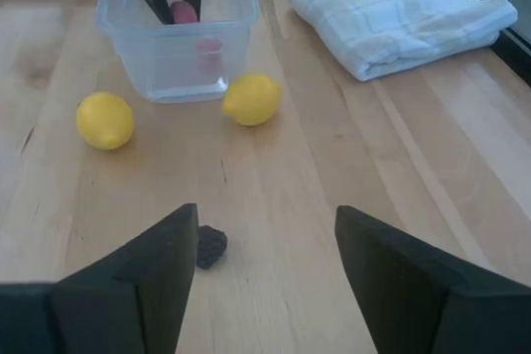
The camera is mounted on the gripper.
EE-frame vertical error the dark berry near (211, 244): down 59 millimeters
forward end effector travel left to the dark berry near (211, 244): 83 millimeters
